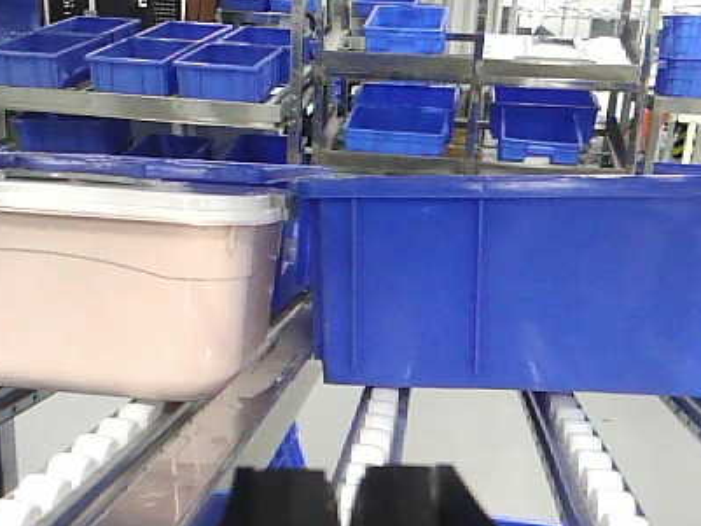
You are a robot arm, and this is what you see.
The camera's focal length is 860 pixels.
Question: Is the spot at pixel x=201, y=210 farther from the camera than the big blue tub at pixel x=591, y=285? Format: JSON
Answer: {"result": false}

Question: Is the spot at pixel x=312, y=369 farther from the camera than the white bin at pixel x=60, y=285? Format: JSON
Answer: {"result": true}

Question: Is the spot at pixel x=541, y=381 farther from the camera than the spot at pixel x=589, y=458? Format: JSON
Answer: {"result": true}

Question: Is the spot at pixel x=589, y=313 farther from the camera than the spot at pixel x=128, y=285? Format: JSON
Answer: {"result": true}

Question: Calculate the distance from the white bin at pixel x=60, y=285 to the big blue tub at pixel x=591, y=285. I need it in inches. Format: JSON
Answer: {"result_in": 15.5}

